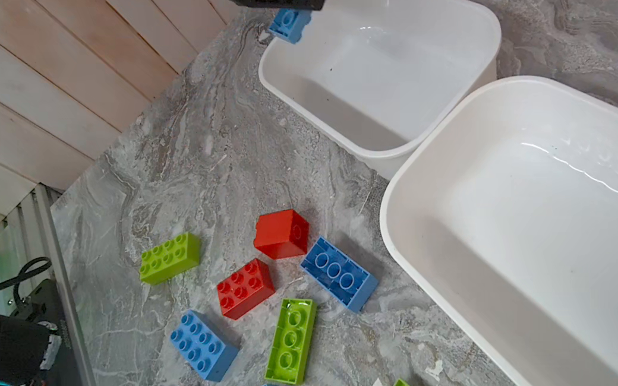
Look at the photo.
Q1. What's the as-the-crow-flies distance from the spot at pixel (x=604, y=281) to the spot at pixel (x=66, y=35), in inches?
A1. 28 inches.

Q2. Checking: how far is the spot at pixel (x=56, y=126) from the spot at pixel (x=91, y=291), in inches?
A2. 11 inches.

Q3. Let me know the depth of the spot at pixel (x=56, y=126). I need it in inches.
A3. 27 inches.

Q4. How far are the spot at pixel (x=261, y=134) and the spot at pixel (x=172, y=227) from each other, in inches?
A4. 6 inches.

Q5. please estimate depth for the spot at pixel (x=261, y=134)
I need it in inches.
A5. 20 inches.

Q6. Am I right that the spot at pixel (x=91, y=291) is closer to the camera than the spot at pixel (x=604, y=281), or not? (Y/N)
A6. N.

